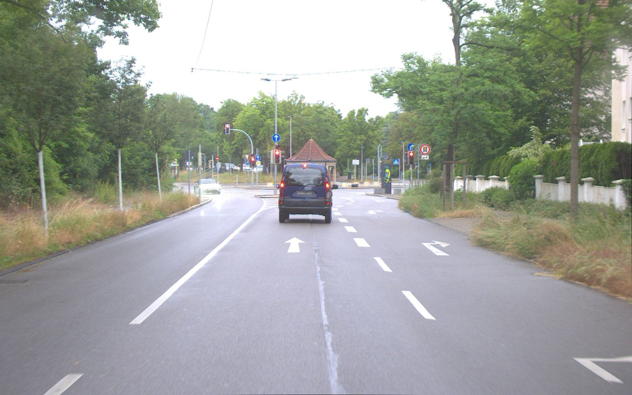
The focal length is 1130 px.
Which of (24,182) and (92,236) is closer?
(92,236)

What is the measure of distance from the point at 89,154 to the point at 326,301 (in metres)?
42.2

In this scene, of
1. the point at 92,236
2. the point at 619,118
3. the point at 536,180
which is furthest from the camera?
the point at 619,118

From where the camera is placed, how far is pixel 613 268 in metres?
16.5

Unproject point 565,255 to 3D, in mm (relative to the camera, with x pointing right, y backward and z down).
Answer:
(4343, -19493, 1068)

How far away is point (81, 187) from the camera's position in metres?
52.8

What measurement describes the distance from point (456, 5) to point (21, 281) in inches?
1141

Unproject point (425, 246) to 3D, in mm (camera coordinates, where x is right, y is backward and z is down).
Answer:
(2570, -25983, 1208)

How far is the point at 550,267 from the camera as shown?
1948 centimetres

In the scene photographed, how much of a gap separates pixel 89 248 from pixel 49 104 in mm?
3409

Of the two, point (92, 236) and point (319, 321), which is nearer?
point (319, 321)

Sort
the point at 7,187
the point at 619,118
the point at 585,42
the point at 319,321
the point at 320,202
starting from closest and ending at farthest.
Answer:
the point at 319,321 → the point at 585,42 → the point at 320,202 → the point at 7,187 → the point at 619,118

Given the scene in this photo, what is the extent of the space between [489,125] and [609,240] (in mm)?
21238

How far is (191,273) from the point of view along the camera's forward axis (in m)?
18.3

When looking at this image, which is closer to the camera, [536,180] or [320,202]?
[320,202]

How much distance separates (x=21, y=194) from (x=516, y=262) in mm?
24943

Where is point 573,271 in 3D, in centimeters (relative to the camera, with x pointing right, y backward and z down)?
(406, -1760, 120)

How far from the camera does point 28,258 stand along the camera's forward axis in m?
20.7

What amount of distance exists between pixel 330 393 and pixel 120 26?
32167 mm

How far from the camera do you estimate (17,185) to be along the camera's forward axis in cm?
4326

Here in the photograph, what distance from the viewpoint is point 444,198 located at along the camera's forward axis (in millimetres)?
47322

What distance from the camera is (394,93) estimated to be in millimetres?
44953

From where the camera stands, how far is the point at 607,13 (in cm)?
2311
